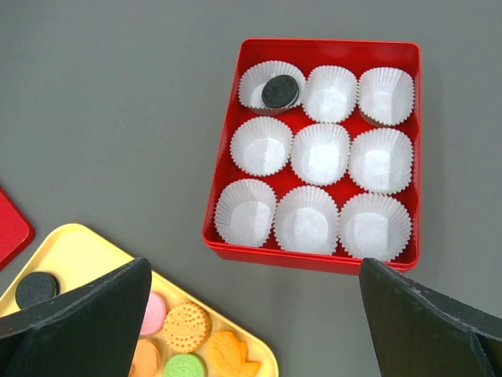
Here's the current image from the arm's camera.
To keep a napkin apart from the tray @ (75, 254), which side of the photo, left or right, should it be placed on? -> right
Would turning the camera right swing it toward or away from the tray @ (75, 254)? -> away from
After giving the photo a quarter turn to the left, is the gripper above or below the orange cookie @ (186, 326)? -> above
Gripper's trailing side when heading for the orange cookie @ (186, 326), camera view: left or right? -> right
